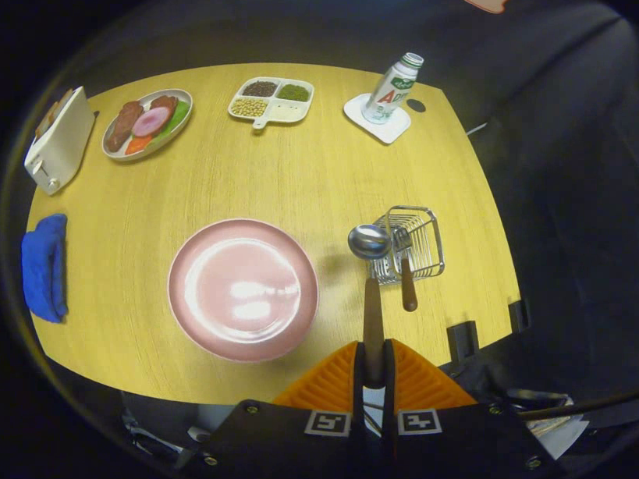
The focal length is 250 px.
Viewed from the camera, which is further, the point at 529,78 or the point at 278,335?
the point at 529,78

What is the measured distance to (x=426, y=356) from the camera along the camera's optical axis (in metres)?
0.344

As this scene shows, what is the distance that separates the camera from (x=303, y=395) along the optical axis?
0.084 m

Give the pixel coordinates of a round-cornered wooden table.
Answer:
(310, 164)

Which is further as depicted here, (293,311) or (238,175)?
(238,175)

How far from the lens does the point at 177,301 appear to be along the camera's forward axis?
287 mm

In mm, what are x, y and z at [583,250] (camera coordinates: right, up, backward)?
(744, -37, -417)

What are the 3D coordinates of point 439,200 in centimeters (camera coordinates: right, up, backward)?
(23.4, 8.9, -45.1)

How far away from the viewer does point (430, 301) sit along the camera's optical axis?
37.8 cm

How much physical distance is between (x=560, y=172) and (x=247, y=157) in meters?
0.798

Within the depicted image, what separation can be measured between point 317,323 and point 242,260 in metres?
0.144

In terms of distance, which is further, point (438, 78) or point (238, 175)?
point (438, 78)

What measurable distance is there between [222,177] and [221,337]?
10.69 inches

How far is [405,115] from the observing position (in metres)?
0.506

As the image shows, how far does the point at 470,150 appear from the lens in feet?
1.754

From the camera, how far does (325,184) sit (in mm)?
412

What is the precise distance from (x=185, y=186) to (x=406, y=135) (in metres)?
0.464

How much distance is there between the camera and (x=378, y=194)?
427 millimetres
